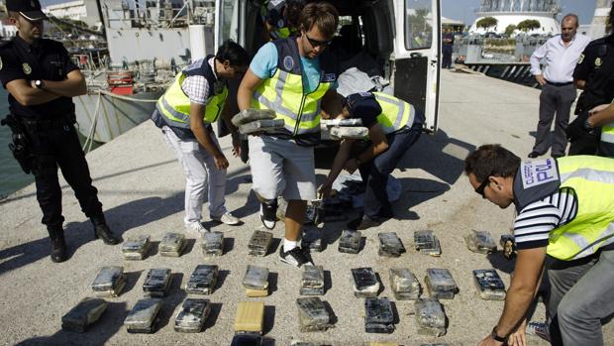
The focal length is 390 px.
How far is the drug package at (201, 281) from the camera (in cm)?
291.2
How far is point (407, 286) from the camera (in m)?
2.840
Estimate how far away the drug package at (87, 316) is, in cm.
254.1
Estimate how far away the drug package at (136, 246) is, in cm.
332.6
